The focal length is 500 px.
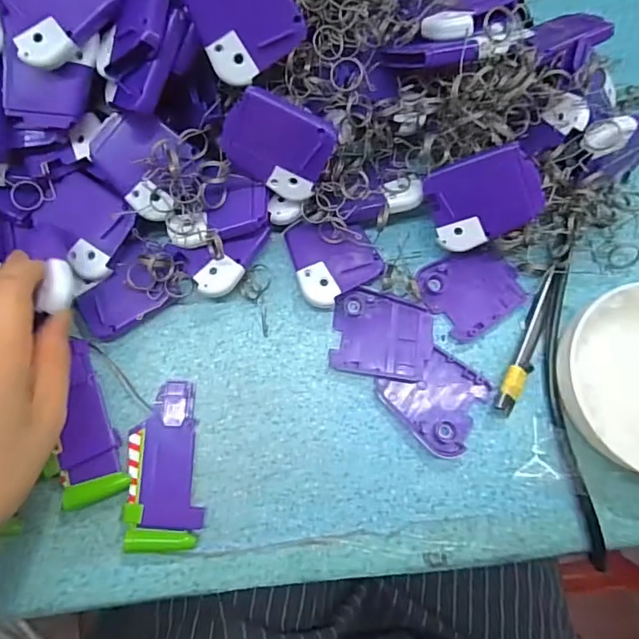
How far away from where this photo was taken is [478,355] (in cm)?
32.4

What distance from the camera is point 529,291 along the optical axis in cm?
33.2

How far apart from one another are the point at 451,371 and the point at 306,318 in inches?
3.69

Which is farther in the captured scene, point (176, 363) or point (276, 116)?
point (176, 363)

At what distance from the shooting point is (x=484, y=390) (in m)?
0.319

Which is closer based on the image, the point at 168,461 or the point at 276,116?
the point at 276,116

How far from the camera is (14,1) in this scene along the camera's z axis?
0.227m

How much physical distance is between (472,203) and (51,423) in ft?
0.841

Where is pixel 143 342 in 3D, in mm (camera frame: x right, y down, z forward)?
(-111, 13, 311)

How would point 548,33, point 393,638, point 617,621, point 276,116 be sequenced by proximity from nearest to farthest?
point 276,116, point 548,33, point 393,638, point 617,621

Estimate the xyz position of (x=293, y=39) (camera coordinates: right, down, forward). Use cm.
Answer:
(-1.4, -14.9, 25.0)

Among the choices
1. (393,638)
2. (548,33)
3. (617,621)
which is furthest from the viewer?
(617,621)

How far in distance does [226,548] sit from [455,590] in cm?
23.3

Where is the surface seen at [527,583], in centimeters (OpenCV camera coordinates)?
(16.5, 20.9, 45.4)

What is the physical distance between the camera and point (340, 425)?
31.4 cm

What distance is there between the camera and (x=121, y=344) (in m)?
0.309

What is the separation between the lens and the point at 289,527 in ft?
0.988

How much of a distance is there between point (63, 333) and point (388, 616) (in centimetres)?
32.7

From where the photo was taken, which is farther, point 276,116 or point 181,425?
point 181,425

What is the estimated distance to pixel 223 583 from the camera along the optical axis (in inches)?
11.58

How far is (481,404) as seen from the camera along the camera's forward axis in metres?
0.319

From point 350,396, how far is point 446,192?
136 millimetres

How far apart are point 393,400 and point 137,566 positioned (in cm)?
17.2
